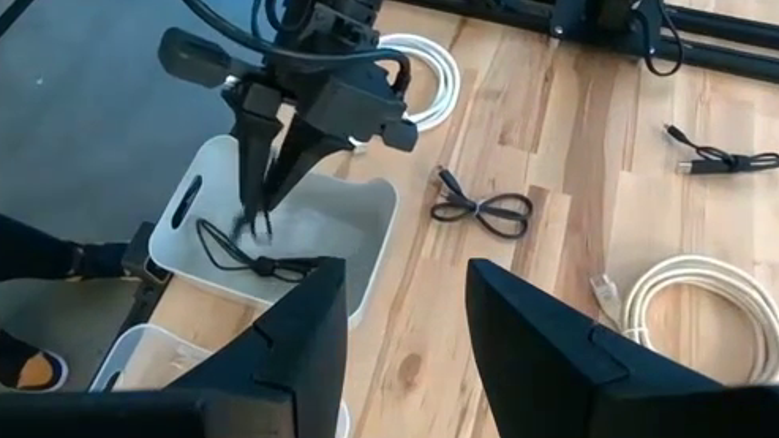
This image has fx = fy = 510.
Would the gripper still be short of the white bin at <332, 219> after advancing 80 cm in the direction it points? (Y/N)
N
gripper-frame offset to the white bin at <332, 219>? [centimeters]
left: 4.5 cm, down: 15.9 cm, forward: 39.3 cm
